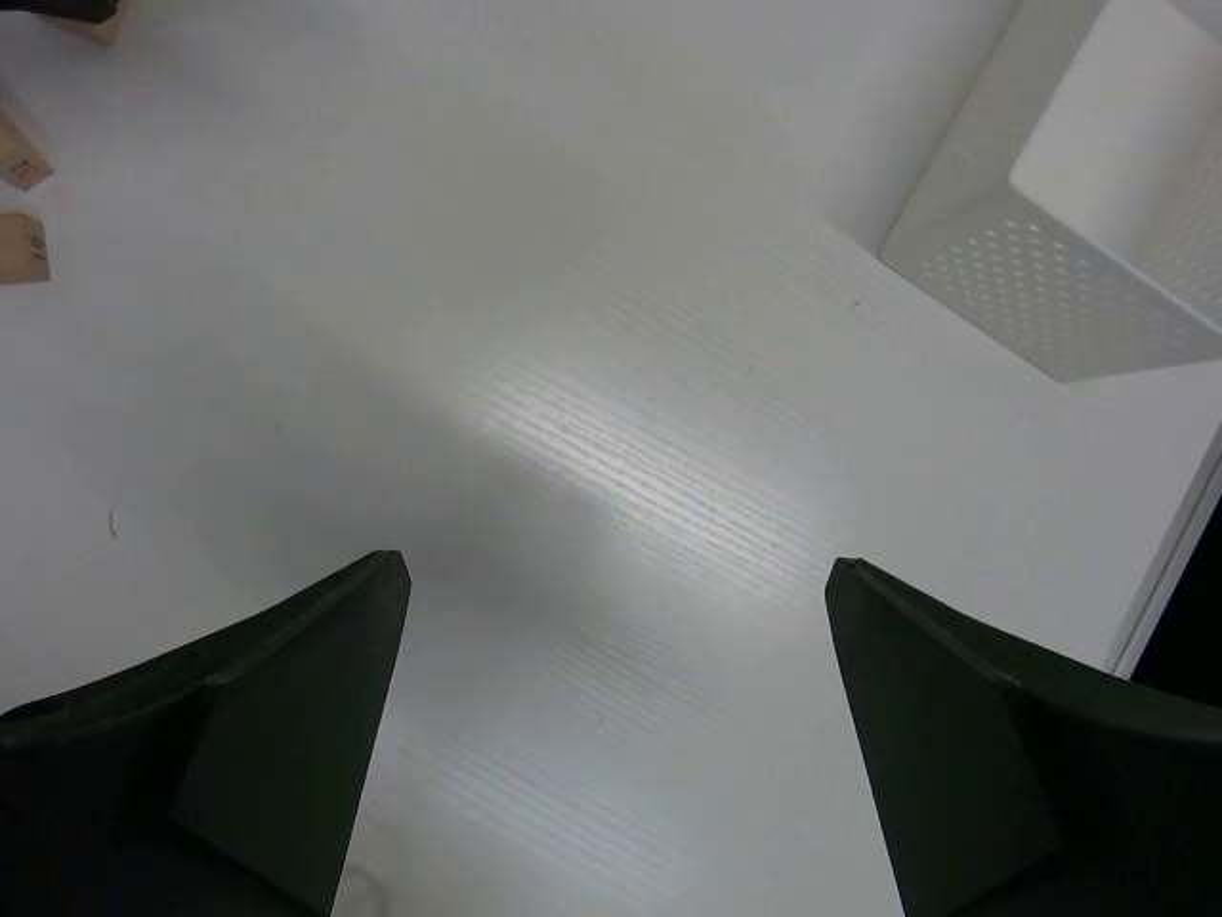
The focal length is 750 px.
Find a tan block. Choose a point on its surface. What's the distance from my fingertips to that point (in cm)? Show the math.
Where the fingertips would meet: at (610, 577), depth ≈ 14.9 cm
Tan block: at (23, 239), depth ≈ 30.0 cm
Forward = object depth − fingertip depth = 30.0 − 14.9 = 15.1 cm
Right of the fingertips ≈ -24.0 cm
Down from the fingertips ≈ -11.4 cm
Total distance = √(forward² + right² + down²) = √(15.1² + (-24.0)² + (-11.4)²) = 30.6 cm
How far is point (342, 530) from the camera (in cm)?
32.8
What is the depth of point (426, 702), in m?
0.333
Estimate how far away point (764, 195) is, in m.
0.352
